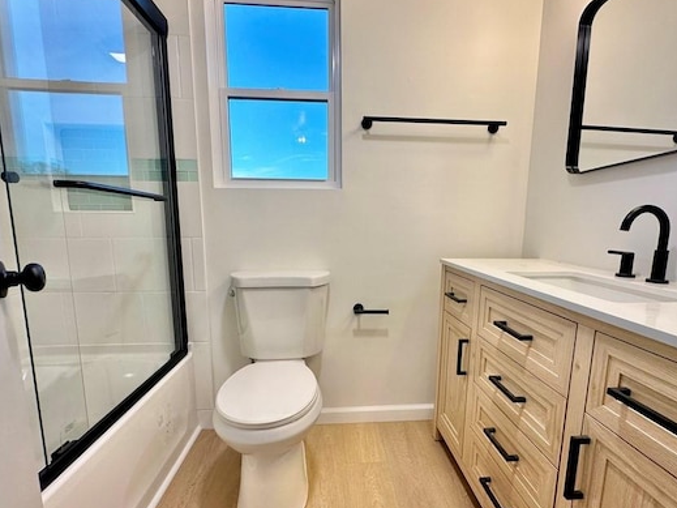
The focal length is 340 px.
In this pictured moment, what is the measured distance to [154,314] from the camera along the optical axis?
1603mm

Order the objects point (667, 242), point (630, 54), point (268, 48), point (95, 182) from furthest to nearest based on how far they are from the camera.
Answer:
point (268, 48), point (95, 182), point (630, 54), point (667, 242)

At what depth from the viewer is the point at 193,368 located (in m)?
1.71

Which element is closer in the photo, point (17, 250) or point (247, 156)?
point (17, 250)

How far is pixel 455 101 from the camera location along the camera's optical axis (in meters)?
1.66

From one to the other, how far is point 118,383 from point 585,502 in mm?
1521

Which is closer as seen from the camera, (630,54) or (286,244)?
(630,54)

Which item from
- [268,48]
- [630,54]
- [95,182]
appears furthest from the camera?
[268,48]

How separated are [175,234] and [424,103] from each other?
132cm

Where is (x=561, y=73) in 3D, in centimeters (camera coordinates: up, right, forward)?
(78, 97, 151)

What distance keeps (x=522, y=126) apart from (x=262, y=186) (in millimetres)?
1301

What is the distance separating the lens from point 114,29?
4.91ft

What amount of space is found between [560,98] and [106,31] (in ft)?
6.30

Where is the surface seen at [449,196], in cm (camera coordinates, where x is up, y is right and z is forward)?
(28, 56, 171)

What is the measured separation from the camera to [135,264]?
155 centimetres

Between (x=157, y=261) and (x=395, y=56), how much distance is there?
1436mm

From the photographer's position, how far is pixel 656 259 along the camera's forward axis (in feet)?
3.24

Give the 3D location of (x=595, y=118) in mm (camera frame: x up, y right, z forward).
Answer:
(521, 999, 1329)

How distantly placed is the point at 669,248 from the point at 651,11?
76cm

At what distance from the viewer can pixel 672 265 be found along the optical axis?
39.5 inches

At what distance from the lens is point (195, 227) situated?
5.42 feet

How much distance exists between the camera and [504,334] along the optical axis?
104 centimetres

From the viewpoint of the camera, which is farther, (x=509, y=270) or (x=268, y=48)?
(x=268, y=48)
